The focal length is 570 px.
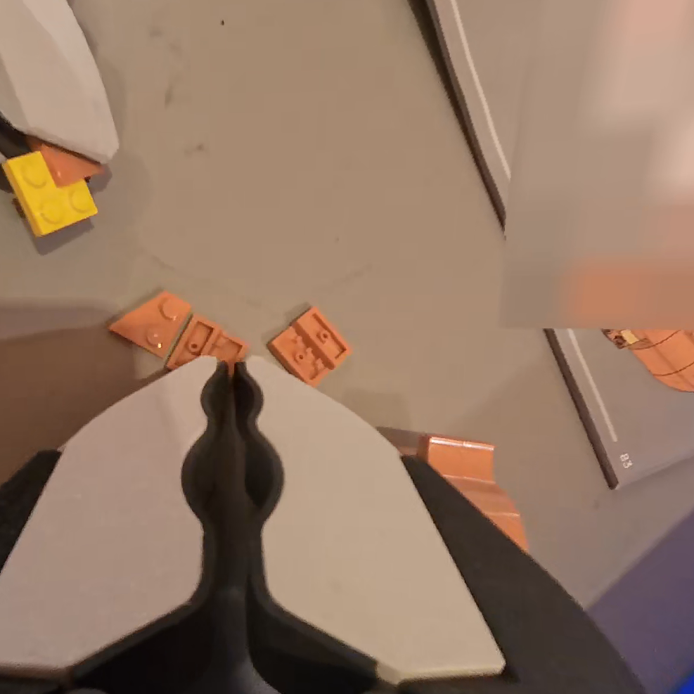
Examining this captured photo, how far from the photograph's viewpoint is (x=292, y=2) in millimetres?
174

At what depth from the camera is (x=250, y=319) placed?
0.151 metres

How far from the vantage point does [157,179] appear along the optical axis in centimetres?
15.0

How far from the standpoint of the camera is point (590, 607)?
16.6cm

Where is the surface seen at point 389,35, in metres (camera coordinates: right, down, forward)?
(0.008, -0.090, 0.182)

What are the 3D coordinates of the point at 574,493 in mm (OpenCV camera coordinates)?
(60, 43, 172)

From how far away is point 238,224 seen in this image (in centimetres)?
15.5

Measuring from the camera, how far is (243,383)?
11.5 cm

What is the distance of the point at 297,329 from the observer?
15.1 cm

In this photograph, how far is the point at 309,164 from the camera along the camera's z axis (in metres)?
0.165

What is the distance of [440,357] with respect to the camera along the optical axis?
167mm
